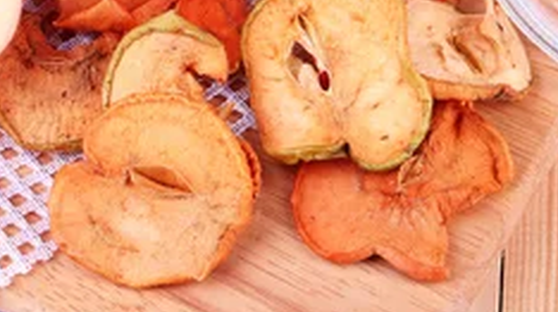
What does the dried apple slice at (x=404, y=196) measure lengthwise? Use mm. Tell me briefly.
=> Estimated 51 millimeters.
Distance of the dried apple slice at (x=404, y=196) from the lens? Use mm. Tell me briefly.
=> About 609 millimeters from the camera.
